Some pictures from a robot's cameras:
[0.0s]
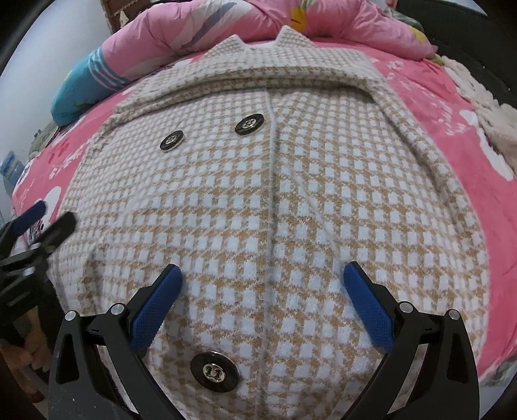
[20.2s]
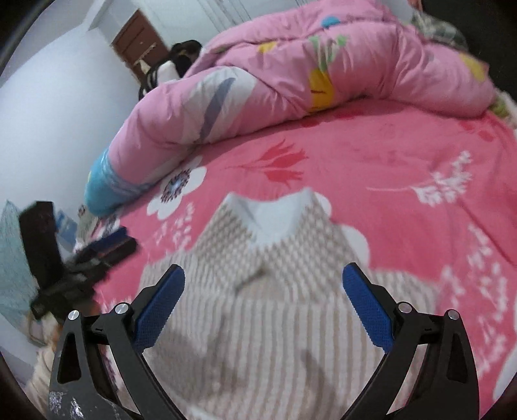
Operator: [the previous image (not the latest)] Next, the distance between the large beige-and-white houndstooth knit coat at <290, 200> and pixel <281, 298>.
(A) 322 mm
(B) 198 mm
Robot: B
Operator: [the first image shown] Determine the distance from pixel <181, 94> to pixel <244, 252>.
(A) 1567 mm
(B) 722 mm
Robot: B
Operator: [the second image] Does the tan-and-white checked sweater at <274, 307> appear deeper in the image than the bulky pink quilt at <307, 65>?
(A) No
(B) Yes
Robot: A
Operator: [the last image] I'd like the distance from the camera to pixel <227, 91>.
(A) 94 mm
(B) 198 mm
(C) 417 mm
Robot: C
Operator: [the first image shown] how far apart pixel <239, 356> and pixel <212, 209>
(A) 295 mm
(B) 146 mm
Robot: A
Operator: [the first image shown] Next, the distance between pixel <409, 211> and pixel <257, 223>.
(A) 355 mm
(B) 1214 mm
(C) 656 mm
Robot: A
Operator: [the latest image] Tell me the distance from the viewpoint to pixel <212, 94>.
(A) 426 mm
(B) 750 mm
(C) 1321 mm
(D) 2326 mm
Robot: A
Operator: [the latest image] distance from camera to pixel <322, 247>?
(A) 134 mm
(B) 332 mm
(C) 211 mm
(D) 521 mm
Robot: C
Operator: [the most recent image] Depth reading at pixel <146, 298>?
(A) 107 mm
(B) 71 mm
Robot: B
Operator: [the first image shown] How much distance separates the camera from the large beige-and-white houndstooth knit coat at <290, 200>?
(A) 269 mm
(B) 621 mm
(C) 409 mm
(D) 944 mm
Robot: C
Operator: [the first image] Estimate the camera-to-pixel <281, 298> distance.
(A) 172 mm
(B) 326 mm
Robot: B
